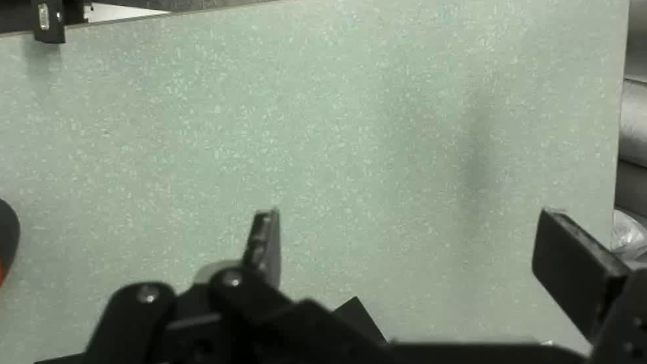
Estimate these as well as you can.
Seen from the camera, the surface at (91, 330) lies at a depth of 19.0 in.
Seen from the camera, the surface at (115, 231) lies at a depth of 18.1 in.
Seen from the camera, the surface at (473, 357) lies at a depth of 3.6 in.
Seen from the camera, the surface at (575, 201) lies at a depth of 24.2 in.
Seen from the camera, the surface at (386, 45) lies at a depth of 19.1 in.
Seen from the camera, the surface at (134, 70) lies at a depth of 16.8 in.
